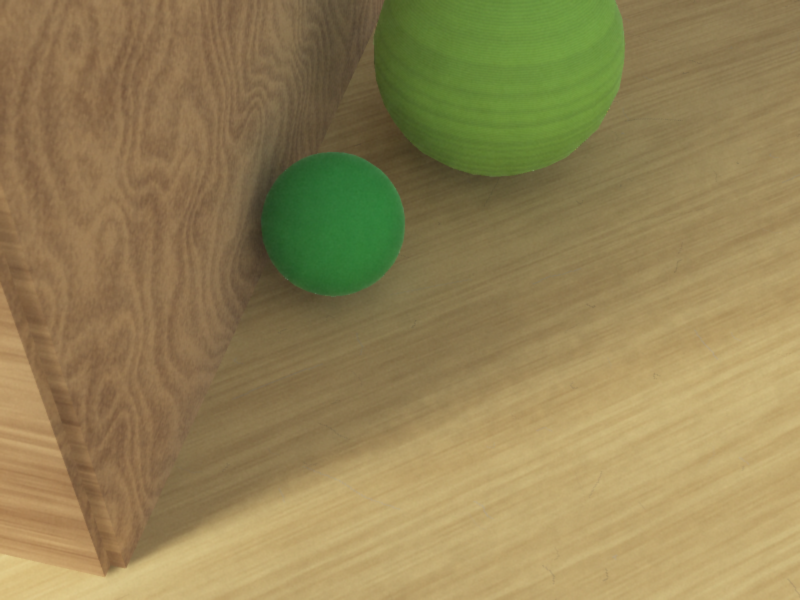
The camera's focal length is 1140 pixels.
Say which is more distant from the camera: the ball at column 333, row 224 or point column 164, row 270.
The ball at column 333, row 224.
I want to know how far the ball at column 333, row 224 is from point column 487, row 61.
6.8 centimetres.
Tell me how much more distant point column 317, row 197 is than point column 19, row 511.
5.1 centimetres.
